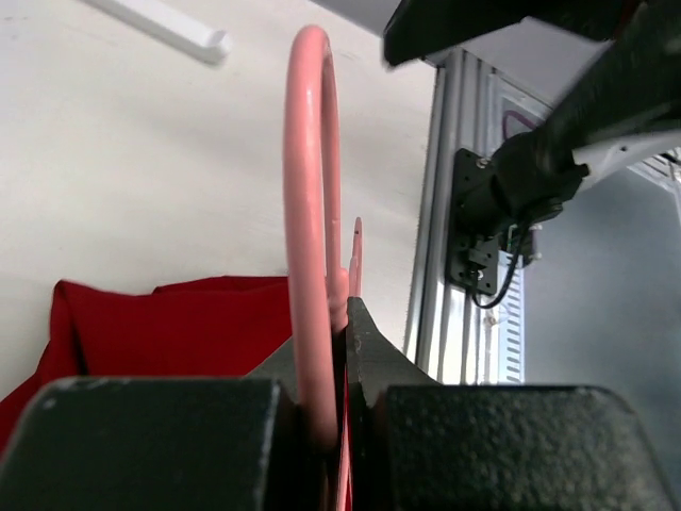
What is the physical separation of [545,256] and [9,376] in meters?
0.588

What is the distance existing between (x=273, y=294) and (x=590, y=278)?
469 mm

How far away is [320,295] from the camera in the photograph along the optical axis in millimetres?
62

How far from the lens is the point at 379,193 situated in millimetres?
489

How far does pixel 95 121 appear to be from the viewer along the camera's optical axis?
38.1 cm

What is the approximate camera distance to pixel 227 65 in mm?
463

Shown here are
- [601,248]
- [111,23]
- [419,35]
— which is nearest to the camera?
[419,35]

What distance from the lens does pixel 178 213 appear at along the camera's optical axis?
38.2cm

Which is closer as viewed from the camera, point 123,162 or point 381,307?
point 123,162

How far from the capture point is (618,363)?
549mm

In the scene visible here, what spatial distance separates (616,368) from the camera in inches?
21.42

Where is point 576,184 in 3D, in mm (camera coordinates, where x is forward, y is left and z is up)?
(382, -215, 68)

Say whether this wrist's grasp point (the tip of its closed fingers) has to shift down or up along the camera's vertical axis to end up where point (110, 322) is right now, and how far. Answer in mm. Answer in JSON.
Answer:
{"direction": "down", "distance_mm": 28}

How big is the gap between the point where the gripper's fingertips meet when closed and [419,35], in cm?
11.3

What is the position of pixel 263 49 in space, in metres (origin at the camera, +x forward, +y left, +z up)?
(0.493, 0.096, 0.249)

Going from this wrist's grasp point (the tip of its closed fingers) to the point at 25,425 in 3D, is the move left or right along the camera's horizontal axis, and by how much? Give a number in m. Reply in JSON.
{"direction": "left", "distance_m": 0.024}

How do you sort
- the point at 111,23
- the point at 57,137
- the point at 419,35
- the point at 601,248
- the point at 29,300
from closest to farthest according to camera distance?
1. the point at 419,35
2. the point at 29,300
3. the point at 57,137
4. the point at 111,23
5. the point at 601,248

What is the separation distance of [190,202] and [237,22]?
0.250 metres

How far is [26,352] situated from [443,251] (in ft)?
1.332

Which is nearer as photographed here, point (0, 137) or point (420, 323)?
point (0, 137)

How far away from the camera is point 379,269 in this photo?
1.482 ft

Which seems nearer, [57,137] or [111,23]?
[57,137]

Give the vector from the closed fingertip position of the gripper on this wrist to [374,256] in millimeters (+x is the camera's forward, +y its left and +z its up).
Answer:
(306, -34, 21)

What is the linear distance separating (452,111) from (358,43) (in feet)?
0.536

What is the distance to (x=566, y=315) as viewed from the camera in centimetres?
54.1

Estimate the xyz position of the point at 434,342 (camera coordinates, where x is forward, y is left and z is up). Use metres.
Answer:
(0.445, -0.097, -0.089)

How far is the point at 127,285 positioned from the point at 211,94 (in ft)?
0.736
